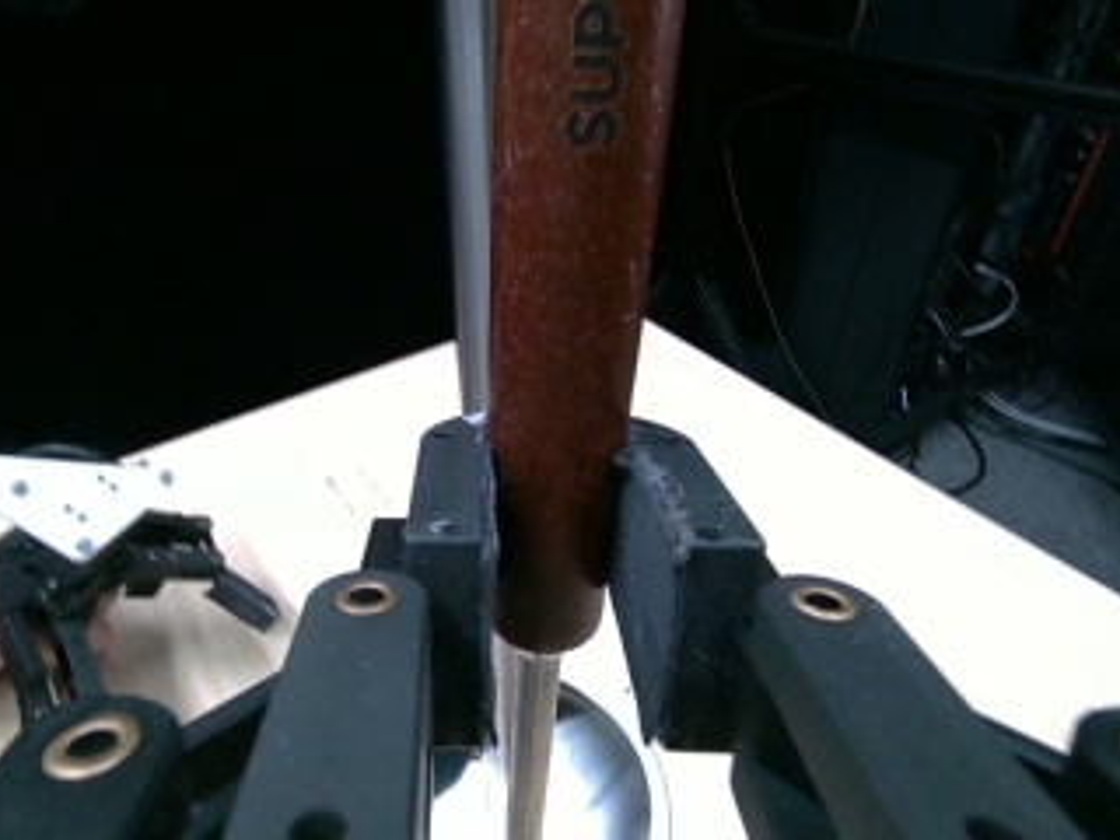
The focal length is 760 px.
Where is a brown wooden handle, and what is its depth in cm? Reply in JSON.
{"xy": [586, 50], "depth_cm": 6.8}
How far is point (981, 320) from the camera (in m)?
1.43
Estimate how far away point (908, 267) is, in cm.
124.5
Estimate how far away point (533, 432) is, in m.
0.09
